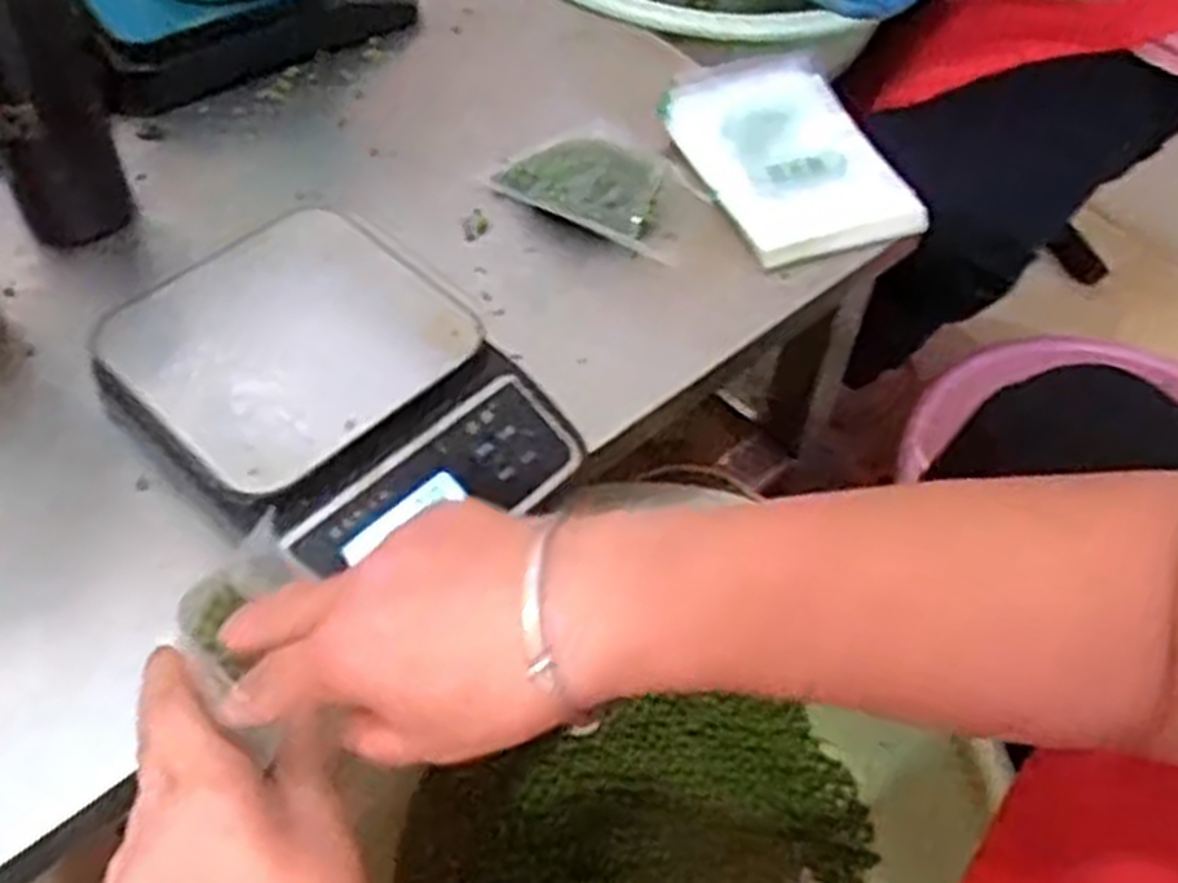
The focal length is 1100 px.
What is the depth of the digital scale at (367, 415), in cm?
54.5
